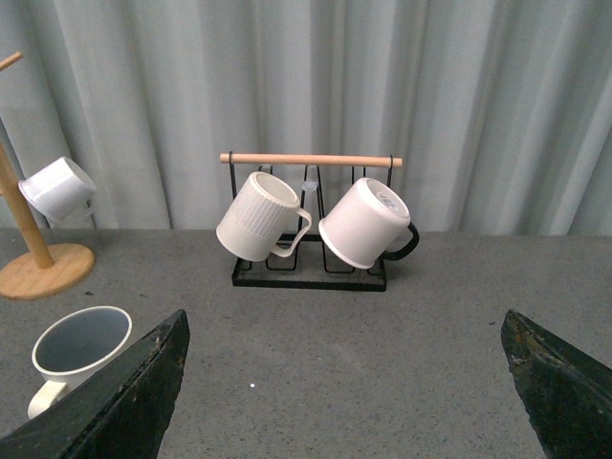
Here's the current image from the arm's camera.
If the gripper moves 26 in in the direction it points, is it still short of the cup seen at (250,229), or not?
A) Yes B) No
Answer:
B
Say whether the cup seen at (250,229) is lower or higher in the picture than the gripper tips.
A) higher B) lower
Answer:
A
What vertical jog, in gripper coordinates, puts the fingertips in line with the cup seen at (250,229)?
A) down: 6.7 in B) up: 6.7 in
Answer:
A
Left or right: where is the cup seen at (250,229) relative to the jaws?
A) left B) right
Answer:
A
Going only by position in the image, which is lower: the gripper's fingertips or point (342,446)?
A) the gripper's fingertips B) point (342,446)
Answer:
B
